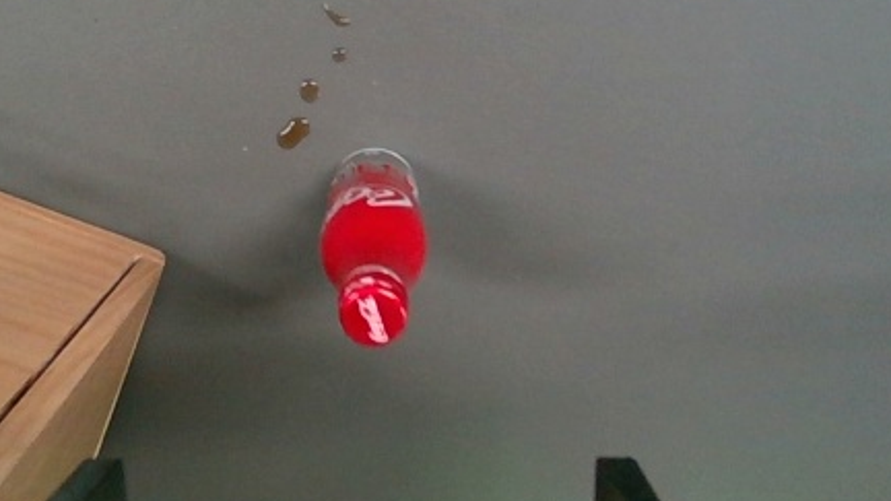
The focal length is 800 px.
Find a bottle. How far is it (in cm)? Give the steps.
Pixel: (372, 242)
Edge pixels: (320, 247), (425, 247)
Apparent size = 425 - 320 = 105 px
Actual size ≈ 5.0 cm
Depth = focal length * actual size / apparent size = 800 * 5.0 / 105 = 38.1 cm
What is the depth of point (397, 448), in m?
0.55
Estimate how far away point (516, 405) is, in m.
0.55
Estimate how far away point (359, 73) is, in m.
0.47
